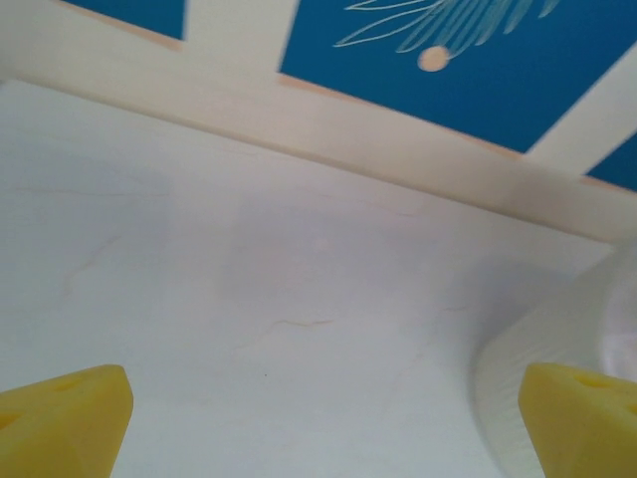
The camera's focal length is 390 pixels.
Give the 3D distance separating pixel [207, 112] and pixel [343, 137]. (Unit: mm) about 209 mm
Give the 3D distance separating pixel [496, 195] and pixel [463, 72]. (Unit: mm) about 266 mm
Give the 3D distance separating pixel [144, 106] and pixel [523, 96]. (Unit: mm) about 546 mm
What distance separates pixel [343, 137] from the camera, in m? about 0.613 m
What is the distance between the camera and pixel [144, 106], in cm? about 57.0 cm
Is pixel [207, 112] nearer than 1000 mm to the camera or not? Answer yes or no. yes
